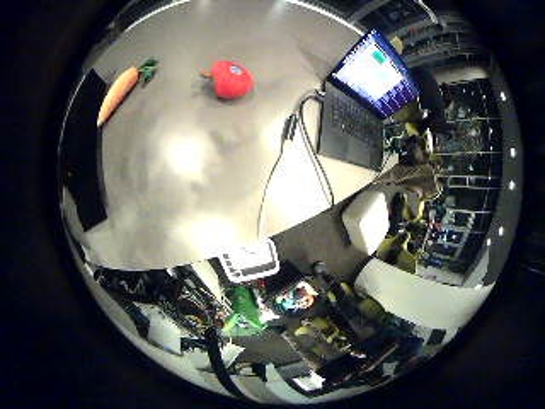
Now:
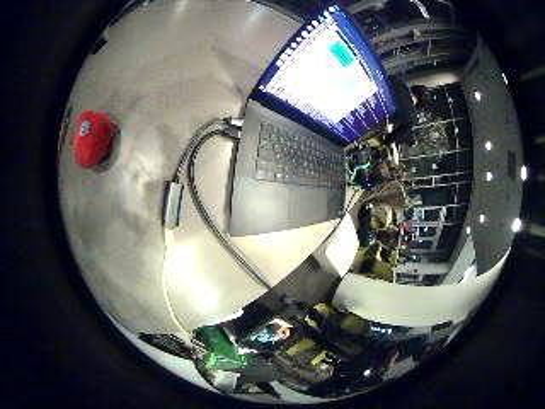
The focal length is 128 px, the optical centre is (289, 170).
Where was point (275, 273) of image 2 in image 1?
[336, 193]
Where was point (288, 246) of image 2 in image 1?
[346, 176]
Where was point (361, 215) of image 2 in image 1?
[395, 201]
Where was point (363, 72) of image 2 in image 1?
[392, 67]
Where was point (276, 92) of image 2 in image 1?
[341, 78]
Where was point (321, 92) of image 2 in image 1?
[367, 79]
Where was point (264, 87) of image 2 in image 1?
[335, 74]
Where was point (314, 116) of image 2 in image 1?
[362, 94]
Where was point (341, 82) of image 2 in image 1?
[379, 74]
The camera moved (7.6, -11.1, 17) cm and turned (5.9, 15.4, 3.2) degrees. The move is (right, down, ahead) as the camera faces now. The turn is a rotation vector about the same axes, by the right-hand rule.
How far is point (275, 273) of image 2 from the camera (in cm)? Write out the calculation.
Same point in image 1: (336, 193)
Lens distortion: too large to triangulate
Depth by eye ≈ 22.2 cm
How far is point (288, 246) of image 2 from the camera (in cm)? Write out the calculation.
Same point in image 1: (346, 176)
Lens distortion: too large to triangulate
Depth by eye ≈ 25.6 cm
